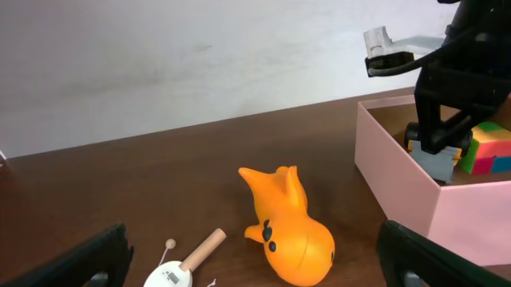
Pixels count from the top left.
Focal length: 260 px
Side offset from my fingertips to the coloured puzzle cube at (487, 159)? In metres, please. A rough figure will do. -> right 0.28 meters
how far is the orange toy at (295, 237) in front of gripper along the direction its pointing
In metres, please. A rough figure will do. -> approx. 0.09 meters
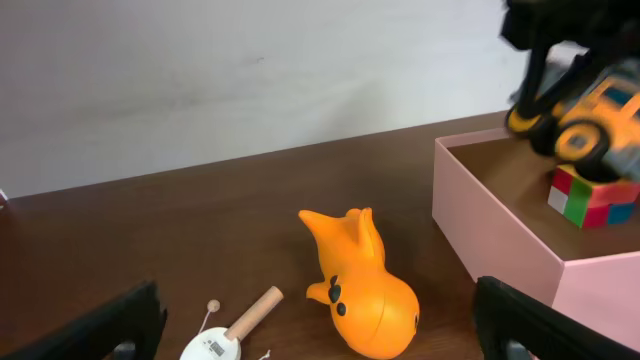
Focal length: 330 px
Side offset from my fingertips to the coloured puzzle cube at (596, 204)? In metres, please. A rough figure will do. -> right 0.27 meters
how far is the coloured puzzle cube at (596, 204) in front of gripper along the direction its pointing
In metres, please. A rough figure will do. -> approx. 0.20 meters
